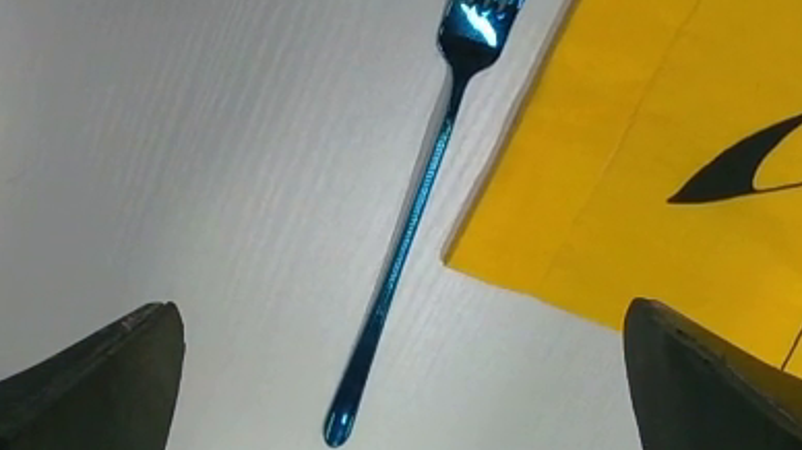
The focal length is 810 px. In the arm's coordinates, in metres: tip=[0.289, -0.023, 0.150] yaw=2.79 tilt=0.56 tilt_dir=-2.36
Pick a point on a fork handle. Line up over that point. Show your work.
Fork handle: pixel (346, 405)
Where the gripper would land: (300, 131)
Error right in the picture ≈ 0.012 m
Error up in the picture ≈ -0.114 m
Picture right, in the arm's axes = (cos(yaw), sin(yaw)) = (cos(2.79), sin(2.79)) = (-0.939, 0.344)
Picture up, in the arm's axes = (-sin(yaw), cos(yaw)) = (-0.344, -0.939)
Move = error right · picture right + error up · picture up = 0.012 · (-0.939, 0.344) + (-0.114) · (-0.344, -0.939) = (0.028, 0.111) m
Goal = tip + move = (0.289, -0.023) + (0.028, 0.111) = (0.317, 0.088) m
Distance to move = √(0.028² + 0.111²) = 0.114 m
Lined up to begin with (within 0.02 m)? 0.114 ≥ 0.02, so no
